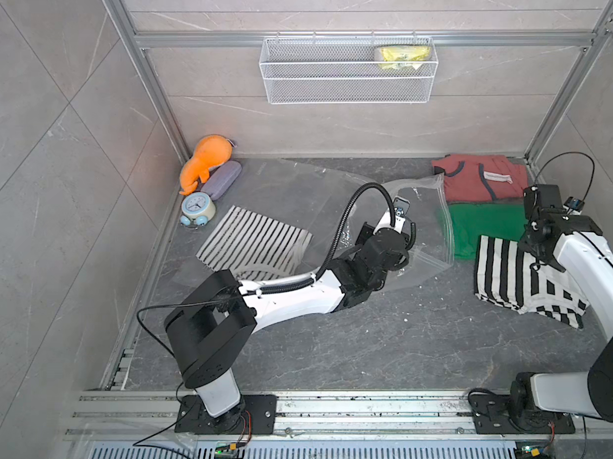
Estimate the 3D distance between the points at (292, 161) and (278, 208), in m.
0.19
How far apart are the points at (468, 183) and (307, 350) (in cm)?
68.2
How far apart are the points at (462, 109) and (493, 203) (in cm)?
30.4
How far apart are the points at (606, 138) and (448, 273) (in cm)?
54.3
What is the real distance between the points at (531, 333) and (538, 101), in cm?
67.6
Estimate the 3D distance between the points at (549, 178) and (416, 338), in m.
0.74
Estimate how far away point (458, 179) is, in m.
1.15
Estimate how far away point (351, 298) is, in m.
0.61
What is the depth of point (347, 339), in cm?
85.2
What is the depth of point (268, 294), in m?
0.49
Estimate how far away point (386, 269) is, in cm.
64.2
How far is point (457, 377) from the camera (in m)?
0.80
